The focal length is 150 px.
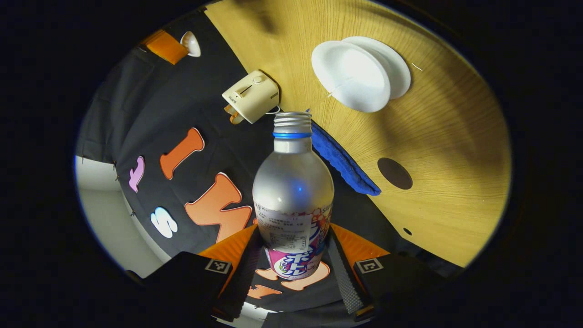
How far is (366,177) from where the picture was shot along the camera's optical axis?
405 millimetres

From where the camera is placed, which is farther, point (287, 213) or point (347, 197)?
point (347, 197)

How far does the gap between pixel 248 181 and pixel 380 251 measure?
509mm

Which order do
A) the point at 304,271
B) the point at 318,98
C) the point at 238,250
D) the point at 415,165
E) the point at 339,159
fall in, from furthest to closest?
the point at 339,159
the point at 318,98
the point at 415,165
the point at 304,271
the point at 238,250

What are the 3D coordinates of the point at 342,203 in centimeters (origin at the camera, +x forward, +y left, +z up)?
(51.2, -19.5, -15.9)

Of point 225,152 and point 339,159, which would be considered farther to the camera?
point 225,152

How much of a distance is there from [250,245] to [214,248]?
1.18 inches

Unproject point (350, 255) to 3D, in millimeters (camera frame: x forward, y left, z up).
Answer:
(78, -42, -70)

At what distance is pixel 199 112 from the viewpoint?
0.530m

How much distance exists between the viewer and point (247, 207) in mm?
505

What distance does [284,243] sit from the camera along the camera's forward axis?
0.098 metres

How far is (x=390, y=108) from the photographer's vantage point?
5.94 inches

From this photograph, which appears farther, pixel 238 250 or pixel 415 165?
pixel 415 165

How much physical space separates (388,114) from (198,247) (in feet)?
2.744

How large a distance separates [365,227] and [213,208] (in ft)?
2.053

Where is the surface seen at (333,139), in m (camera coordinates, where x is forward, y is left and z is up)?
(0.397, -0.121, 0.089)

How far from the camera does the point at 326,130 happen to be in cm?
38.2

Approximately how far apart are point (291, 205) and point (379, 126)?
0.712 feet

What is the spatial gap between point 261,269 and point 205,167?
1.828 feet

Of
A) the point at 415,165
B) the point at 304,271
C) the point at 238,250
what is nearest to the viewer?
the point at 238,250

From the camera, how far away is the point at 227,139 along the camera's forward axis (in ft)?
1.912

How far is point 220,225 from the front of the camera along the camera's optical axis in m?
0.499

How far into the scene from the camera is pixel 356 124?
256 mm
